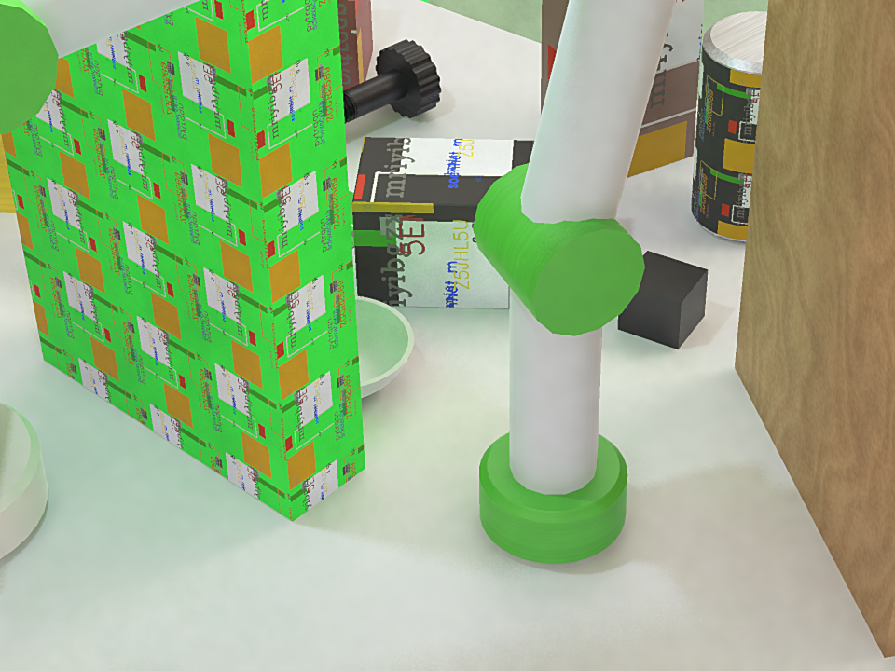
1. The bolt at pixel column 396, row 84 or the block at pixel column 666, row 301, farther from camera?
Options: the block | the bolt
the bolt
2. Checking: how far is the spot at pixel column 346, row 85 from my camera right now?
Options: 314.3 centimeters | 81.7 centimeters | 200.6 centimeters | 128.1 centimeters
128.1 centimeters
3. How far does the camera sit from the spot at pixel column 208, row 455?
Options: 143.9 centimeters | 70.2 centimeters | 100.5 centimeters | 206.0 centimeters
100.5 centimeters
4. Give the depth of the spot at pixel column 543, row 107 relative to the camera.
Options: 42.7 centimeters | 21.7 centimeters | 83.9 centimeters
83.9 centimeters
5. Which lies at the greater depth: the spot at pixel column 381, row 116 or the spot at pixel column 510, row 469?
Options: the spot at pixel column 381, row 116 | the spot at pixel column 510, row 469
the spot at pixel column 381, row 116
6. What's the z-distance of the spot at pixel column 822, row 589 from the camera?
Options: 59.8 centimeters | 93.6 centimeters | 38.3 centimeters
93.6 centimeters
